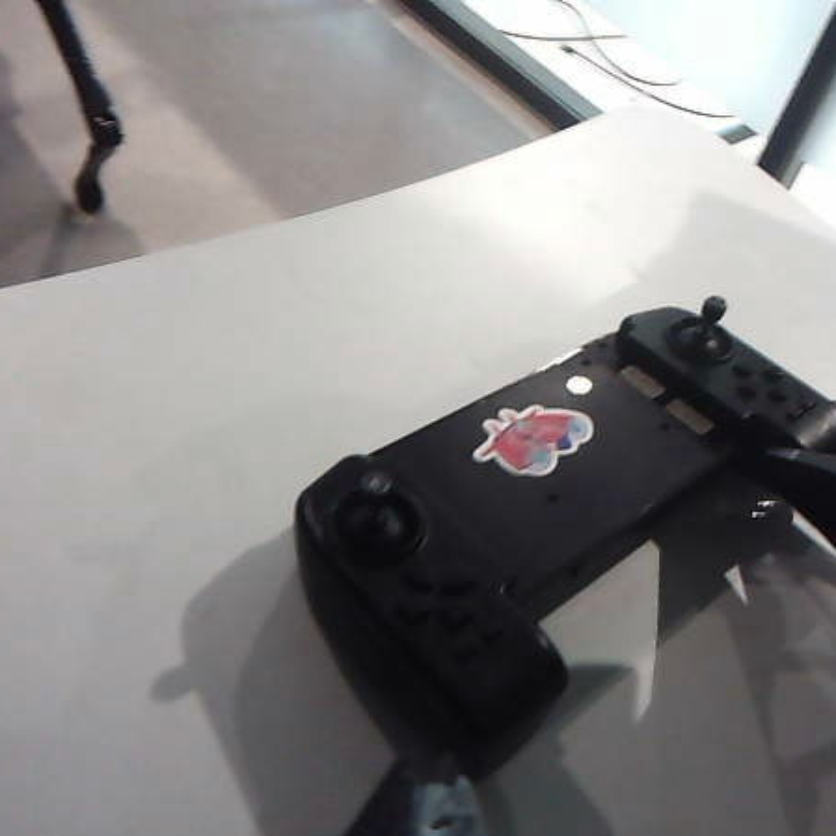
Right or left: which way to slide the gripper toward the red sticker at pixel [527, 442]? right
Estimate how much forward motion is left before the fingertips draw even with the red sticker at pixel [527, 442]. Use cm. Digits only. 22.2
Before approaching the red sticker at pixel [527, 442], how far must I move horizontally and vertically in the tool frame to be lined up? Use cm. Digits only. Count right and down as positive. [1.6, 7.6]
